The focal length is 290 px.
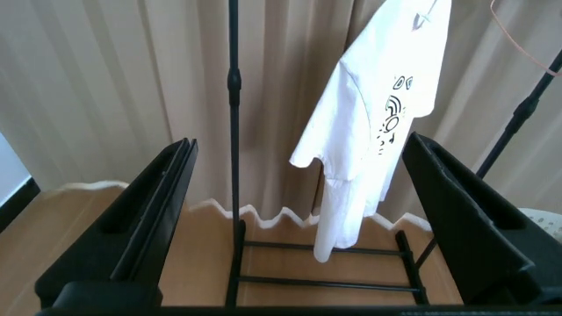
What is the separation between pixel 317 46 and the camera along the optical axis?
0.885 m

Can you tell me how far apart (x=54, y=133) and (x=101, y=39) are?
0.541m

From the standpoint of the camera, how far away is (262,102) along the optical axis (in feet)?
3.361

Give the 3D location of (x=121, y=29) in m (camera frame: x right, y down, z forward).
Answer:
(-0.490, -0.401, 0.902)

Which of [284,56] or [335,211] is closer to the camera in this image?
[335,211]

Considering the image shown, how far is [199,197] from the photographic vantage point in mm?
1380

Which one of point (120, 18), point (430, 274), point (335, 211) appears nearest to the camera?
point (335, 211)

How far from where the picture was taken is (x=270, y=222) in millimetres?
1388

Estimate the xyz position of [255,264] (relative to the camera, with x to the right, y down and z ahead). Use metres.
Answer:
(-0.096, 0.452, 1.209)

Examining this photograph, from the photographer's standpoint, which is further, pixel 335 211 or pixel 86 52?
pixel 86 52

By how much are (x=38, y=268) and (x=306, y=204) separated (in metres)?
1.122

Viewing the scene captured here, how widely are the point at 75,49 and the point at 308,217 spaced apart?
1.117 m

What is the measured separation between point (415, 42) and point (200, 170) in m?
0.956

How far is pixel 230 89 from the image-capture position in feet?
2.249

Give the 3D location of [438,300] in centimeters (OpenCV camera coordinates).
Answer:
(64.6, 57.8, 114.4)

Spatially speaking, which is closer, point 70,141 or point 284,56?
point 284,56

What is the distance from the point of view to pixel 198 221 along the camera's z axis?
137.4 centimetres

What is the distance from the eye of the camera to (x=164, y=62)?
93.6 cm

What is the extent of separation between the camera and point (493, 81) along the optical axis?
0.957 m

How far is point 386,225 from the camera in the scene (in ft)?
4.623

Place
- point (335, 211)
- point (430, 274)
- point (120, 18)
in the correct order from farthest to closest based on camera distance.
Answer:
1. point (430, 274)
2. point (120, 18)
3. point (335, 211)

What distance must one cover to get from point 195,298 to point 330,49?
3.290 feet

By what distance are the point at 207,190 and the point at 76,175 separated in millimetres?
639
